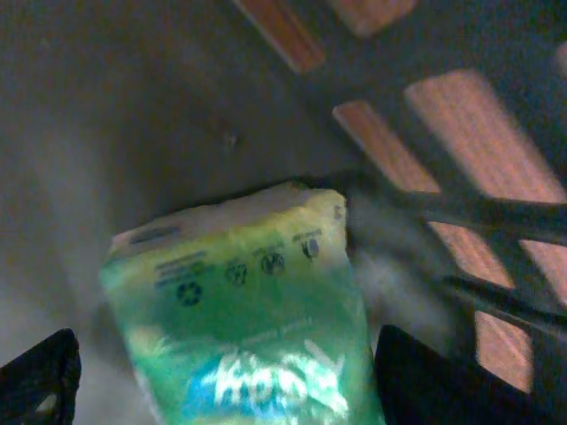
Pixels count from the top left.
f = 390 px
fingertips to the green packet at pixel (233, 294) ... 0.032 m
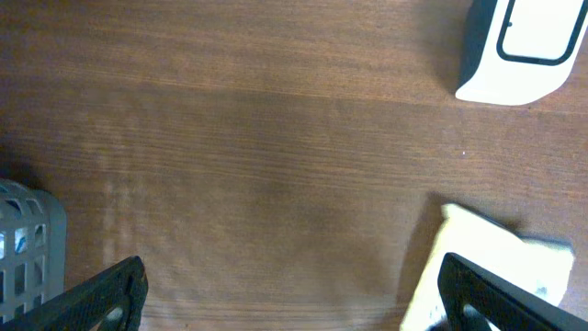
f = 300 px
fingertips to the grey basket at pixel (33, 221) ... 0.321 m
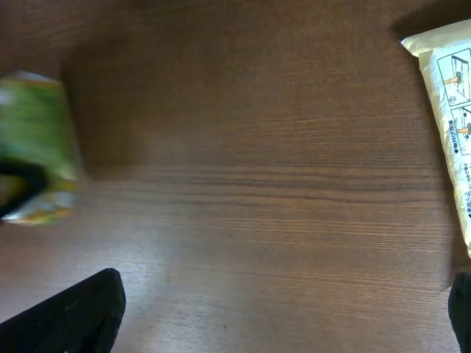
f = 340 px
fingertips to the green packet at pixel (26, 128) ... 0.317 m
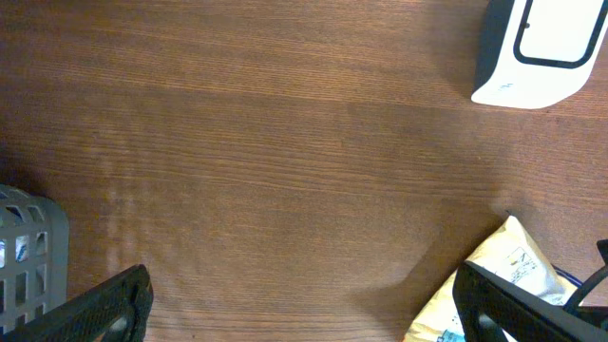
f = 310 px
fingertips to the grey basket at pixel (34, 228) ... 0.321 m
